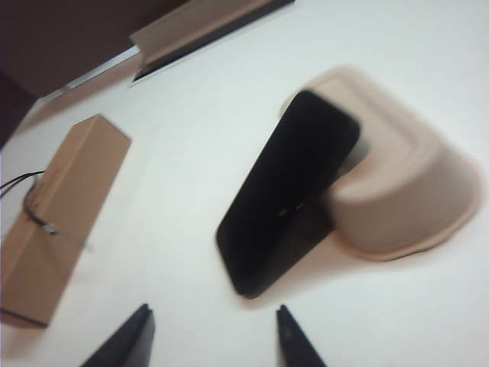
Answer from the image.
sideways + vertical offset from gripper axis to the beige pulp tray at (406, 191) Right by 10.8 centimeters, then down by 4.1 centimeters.
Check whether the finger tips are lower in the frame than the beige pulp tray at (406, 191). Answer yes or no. Yes.
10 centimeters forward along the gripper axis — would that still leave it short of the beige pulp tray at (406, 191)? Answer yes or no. Yes.
